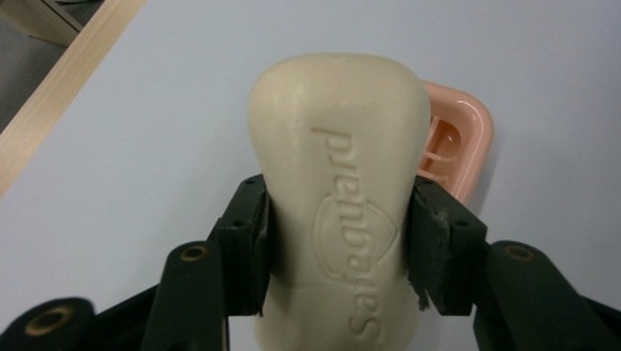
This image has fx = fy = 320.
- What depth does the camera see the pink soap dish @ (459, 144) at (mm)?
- approximately 147 mm
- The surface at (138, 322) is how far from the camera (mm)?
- approximately 64 mm
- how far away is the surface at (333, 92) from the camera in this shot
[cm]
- approximately 7.8 cm
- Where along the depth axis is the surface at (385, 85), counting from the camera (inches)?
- approximately 3.1 in
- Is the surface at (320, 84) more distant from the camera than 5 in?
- nope
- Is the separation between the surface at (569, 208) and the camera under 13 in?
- yep
